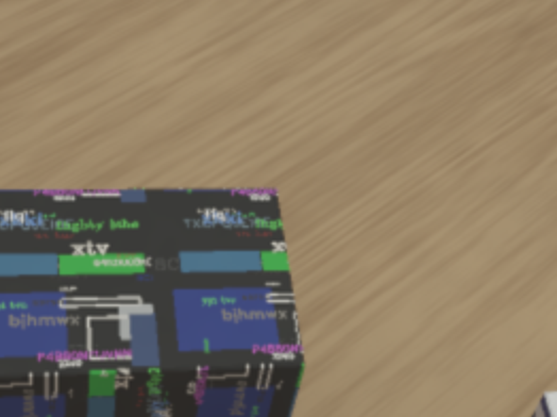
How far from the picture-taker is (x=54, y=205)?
43.7cm

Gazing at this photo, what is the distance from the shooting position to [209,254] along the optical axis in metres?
0.433

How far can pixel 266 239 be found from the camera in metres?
0.440

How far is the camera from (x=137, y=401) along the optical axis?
0.414m
